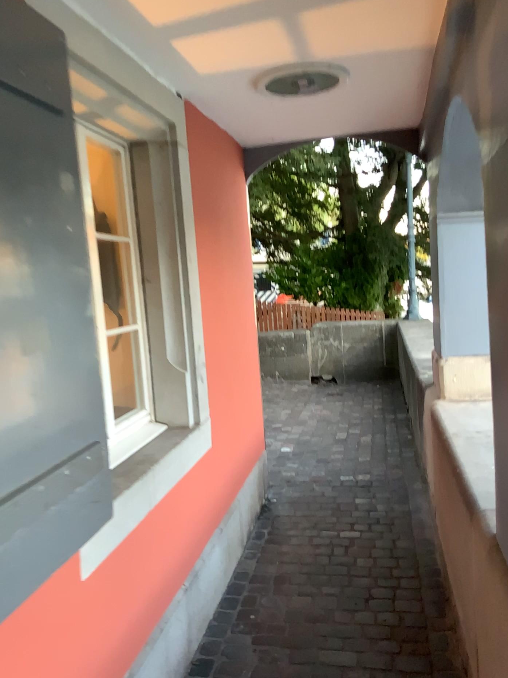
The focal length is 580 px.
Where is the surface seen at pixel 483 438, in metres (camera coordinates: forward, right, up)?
(1.95, 0.77, -0.33)

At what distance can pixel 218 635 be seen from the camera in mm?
2314

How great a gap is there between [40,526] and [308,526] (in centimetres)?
217

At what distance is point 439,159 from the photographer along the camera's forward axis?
9.20 feet

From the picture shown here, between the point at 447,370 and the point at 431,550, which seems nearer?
the point at 431,550

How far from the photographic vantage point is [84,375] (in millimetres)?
1447

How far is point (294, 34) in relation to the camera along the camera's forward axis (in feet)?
6.25

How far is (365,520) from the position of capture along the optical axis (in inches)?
125

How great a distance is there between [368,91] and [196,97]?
2.61 feet

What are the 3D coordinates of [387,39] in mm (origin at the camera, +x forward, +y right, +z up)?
(1992, 464, 1038)

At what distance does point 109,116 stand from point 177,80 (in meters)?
0.41

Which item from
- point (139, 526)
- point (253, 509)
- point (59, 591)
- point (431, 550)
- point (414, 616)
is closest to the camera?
point (59, 591)

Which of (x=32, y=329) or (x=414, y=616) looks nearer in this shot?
(x=32, y=329)

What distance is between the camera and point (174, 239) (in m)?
2.41

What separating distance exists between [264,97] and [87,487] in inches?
76.3

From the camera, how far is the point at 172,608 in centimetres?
206

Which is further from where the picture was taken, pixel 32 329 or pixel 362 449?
pixel 362 449

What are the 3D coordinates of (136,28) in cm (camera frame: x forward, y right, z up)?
(180, -37, 97)

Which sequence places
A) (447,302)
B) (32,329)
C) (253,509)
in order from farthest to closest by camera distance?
(253,509) > (447,302) > (32,329)

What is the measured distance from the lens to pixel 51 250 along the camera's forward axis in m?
1.31

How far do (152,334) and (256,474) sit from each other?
162 centimetres

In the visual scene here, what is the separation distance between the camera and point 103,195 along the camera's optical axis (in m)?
2.50

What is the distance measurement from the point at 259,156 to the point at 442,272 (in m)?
1.35
